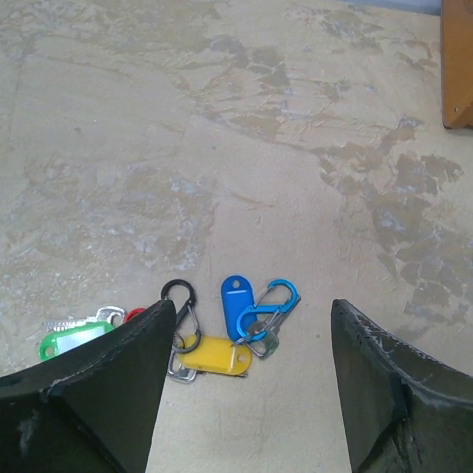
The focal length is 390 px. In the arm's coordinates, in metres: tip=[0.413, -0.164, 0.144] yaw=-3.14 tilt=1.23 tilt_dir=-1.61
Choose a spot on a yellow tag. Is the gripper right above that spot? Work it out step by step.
Yellow tag: at (221, 357)
Going straight down, the gripper lands at: (239, 350)
Error right in the image: about -0.011 m
Error up in the image: about -0.004 m
Image right, in the arm's axes = (cos(yaw), sin(yaw)) = (cos(-3.14), sin(-3.14)) = (-1.000, -0.002)
Image up, in the arm's axes = (-sin(yaw), cos(yaw)) = (0.002, -1.000)
Move = error right * image right + error up * image up = -0.011 * (-1.000, -0.002) + (-0.004) * (0.002, -1.000) = (0.011, 0.004) m
Goal = tip + move = (0.413, -0.164) + (0.011, 0.004) = (0.424, -0.160) m
Length of the move = sqrt(0.011^2 + 0.004^2) = 0.012 m
Lined up (within 0.02 m)? 0.012 < 0.02, so yes
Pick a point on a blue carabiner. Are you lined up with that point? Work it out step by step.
Blue carabiner: at (279, 309)
Going straight down, the gripper lands at: (239, 350)
Error right in the image: about 0.027 m
Error up in the image: about 0.028 m
Image right, in the arm's axes = (cos(yaw), sin(yaw)) = (cos(-3.14), sin(-3.14)) = (-1.000, -0.002)
Image up, in the arm's axes = (-sin(yaw), cos(yaw)) = (0.002, -1.000)
Move = error right * image right + error up * image up = 0.027 * (-1.000, -0.002) + 0.028 * (0.002, -1.000) = (-0.027, -0.028) m
Goal = tip + move = (0.413, -0.164) + (-0.027, -0.028) = (0.386, -0.192) m
Length of the move = sqrt((-0.027)^2 + (-0.028)^2) = 0.039 m
Lined up (within 0.02 m)? 0.039 >= 0.02, so no
